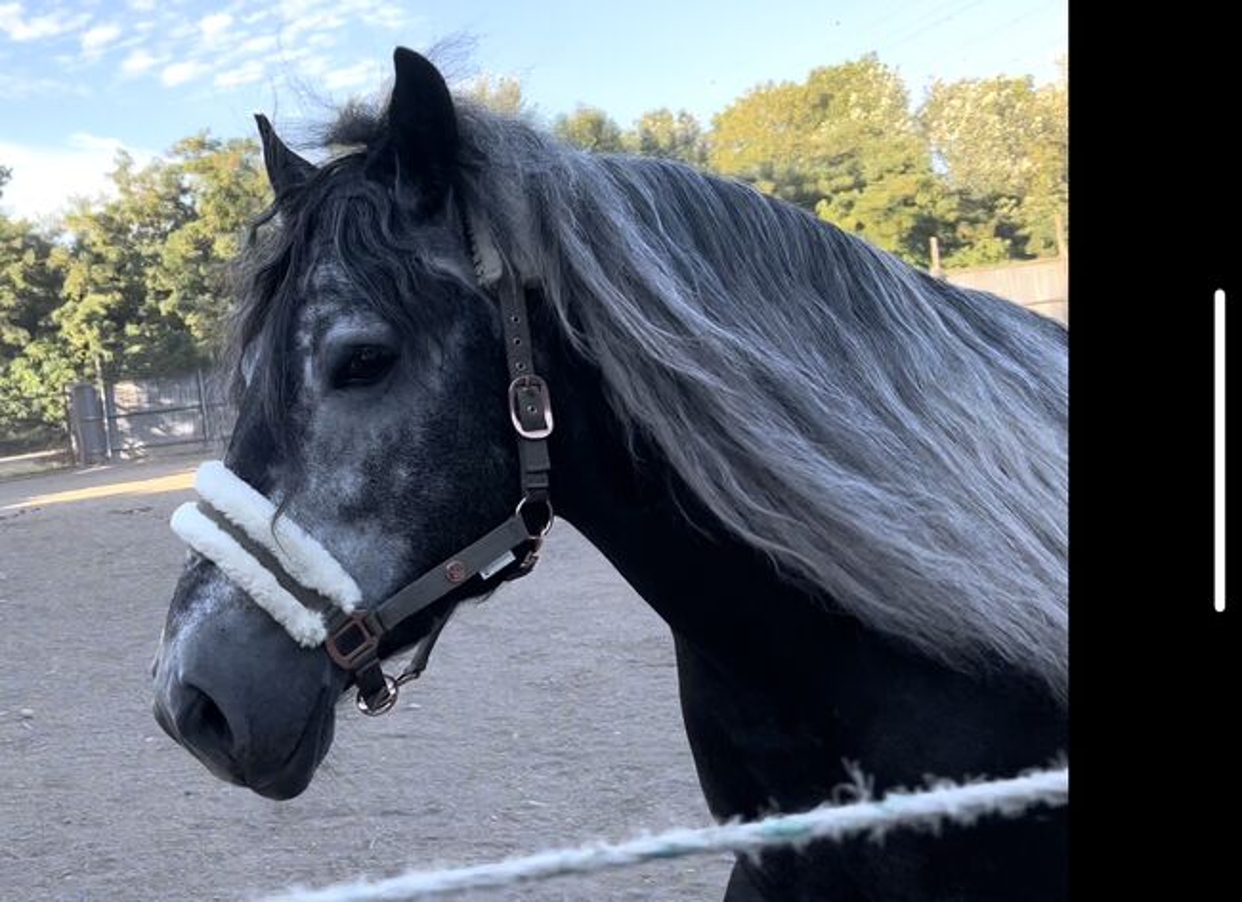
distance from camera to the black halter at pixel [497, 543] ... 51 inches
